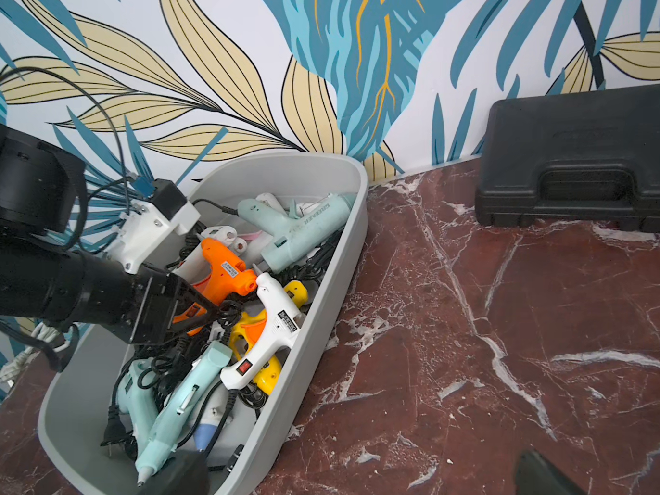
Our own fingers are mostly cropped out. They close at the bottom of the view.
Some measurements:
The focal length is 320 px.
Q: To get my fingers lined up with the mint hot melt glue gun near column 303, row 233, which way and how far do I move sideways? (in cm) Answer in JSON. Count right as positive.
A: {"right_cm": -7.9}
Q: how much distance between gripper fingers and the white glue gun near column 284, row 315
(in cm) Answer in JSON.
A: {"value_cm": 30.3}
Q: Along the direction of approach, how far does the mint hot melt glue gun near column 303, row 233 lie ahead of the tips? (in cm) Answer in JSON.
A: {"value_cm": 36.8}
